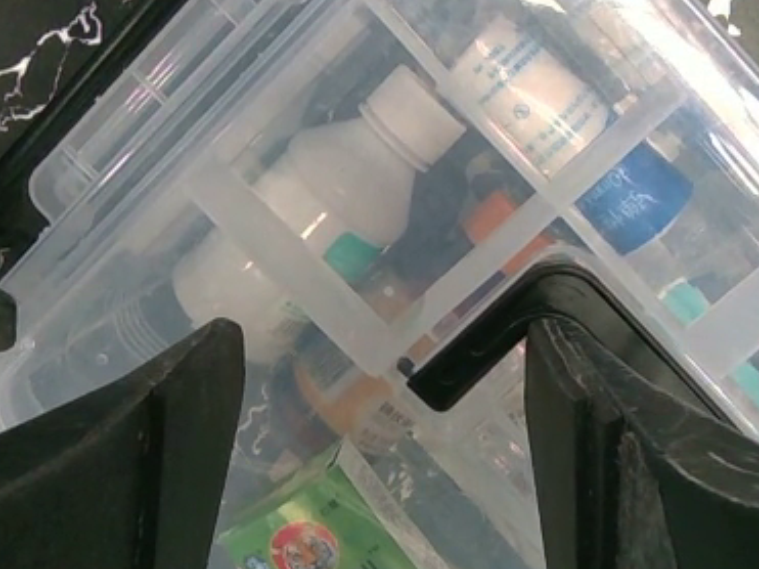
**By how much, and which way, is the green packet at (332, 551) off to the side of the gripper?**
Should be 1.2 centimeters to the left.

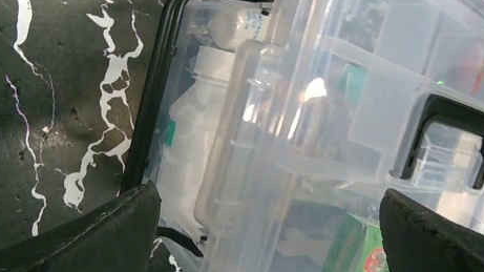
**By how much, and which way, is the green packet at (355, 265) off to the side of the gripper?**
Should be 4.1 centimeters to the right.

